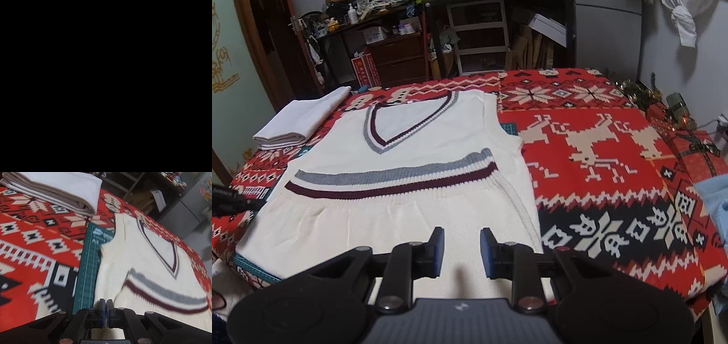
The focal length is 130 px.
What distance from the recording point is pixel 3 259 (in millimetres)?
133

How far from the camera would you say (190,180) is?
1.25 meters

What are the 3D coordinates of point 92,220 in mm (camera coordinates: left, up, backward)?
(30, 81, -283)

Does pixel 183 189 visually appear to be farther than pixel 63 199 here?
Yes

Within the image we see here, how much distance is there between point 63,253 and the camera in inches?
7.58

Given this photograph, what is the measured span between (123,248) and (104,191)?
31.1 centimetres

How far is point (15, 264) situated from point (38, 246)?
45 millimetres

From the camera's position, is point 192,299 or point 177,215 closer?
point 192,299

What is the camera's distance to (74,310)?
0.477 feet

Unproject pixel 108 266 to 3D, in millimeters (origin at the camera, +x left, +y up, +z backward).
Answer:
(-3, -13, -203)

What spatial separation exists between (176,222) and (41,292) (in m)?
1.84

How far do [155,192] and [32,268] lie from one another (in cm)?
166.2

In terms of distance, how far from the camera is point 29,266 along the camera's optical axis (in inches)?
5.89

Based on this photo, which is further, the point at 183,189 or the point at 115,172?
the point at 115,172

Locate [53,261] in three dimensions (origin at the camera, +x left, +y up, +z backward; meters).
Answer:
(0.073, -0.003, -0.174)

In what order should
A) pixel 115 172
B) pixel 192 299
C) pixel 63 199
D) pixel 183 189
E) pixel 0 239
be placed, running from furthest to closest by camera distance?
pixel 115 172 → pixel 183 189 → pixel 192 299 → pixel 63 199 → pixel 0 239

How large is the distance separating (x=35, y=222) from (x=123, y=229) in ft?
0.64

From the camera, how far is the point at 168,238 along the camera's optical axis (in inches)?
19.89

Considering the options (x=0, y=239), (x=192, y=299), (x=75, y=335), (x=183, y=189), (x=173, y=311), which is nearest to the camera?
(x=75, y=335)

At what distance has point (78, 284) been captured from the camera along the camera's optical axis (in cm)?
17.0

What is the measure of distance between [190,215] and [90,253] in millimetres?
1785

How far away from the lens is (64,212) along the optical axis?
0.25 metres

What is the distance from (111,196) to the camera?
45.1 cm
